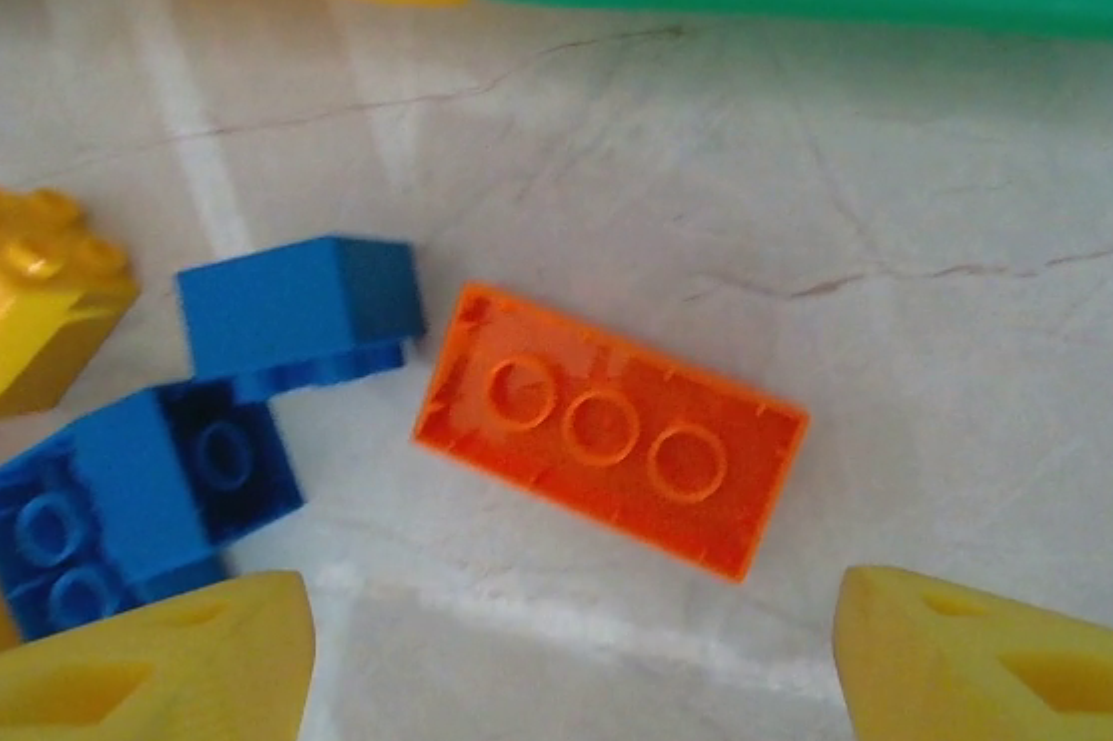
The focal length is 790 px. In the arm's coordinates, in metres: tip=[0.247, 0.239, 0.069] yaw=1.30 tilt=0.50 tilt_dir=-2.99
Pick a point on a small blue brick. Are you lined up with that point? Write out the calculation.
Small blue brick: pixel (298, 312)
Spot straight below the gripper: (625, 516)
Error right in the picture: about -0.051 m
Error up in the picture: about 0.036 m
Picture right, in the arm's axes = (cos(yaw), sin(yaw)) = (cos(1.30), sin(1.30)) = (0.267, 0.964)
Picture up, in the arm's axes = (-sin(yaw), cos(yaw)) = (-0.964, 0.267)
Move = error right * picture right + error up * picture up = -0.051 * (0.267, 0.964) + 0.036 * (-0.964, 0.267) = (-0.048, -0.040) m
New position = tip + move = (0.247, 0.239) + (-0.048, -0.040) = (0.199, 0.199) m
Distance to move = sqrt((-0.048)^2 + (-0.040)^2) = 0.062 m
Lined up (within 0.02 m)? 0.062 >= 0.02, so no
